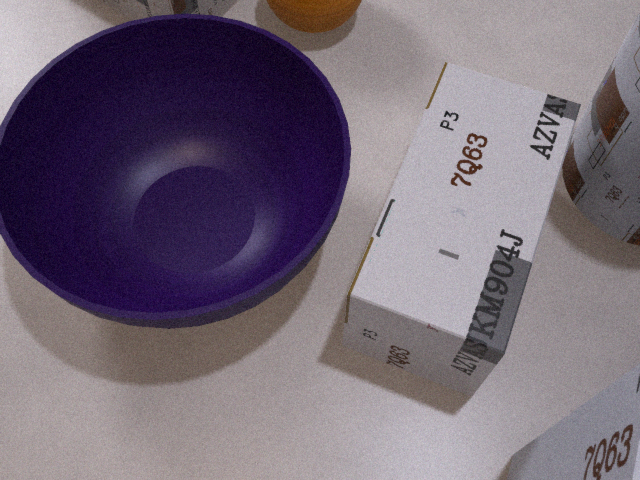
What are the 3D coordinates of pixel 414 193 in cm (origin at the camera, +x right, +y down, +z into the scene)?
(4.1, -2.0, 31.3)

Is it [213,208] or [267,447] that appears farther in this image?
[213,208]

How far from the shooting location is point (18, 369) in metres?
0.350

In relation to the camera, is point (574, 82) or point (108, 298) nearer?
point (108, 298)

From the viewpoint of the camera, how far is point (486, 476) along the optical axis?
12.89 inches

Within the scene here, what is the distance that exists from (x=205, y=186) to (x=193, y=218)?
20 millimetres

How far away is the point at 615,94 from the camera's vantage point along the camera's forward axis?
12.66 inches

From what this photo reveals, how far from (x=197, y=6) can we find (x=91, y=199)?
5.26 inches

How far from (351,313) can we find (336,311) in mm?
54

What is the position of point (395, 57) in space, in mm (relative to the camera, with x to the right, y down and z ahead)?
(46, -111, 435)

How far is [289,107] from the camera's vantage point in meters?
0.373

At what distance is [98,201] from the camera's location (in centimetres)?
37.8

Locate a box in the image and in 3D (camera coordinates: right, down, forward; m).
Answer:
(460, 230), at (0.060, -0.004, 0.305)

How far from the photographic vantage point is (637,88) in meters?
0.303

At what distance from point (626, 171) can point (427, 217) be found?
0.335 ft

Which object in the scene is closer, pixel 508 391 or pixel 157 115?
pixel 508 391

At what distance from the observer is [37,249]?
0.328 m

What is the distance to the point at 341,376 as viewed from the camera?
34.8 cm
